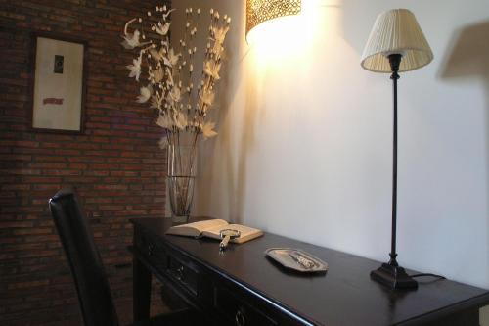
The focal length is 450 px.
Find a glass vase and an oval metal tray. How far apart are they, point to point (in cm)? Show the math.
Glass vase: pixel (181, 180), depth ~ 188.6 cm
Oval metal tray: pixel (296, 259), depth ~ 117.4 cm
Gap in the image plane ~ 44.2 cm
Depth gap = 188.6 - 117.4 = 71.2 cm
Distance = sqrt(gap in the image plane**2 + depth gap**2) = sqrt(44.2**2 + 71.2**2) = 83.8 cm
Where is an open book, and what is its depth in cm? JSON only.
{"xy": [214, 230], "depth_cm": 152.1}
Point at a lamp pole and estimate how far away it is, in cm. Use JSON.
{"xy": [393, 267], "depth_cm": 107.3}
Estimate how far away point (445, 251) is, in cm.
113.2
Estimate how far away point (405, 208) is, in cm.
121.8
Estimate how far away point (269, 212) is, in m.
1.733
